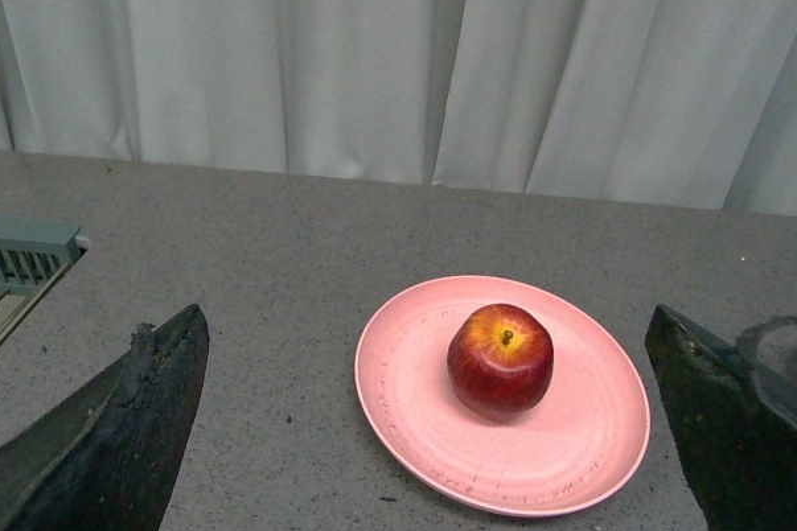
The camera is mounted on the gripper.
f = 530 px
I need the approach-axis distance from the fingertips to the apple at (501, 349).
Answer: 8.0 in
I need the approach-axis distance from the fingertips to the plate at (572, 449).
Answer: 6.9 in
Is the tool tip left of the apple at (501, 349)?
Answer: yes
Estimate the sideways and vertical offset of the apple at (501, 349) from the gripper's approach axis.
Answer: right: 3.2 in; down: 7.8 in
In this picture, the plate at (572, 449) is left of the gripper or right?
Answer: right
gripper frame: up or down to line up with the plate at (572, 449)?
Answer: down
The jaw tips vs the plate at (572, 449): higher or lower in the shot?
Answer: higher
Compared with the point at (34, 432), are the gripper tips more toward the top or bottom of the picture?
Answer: top
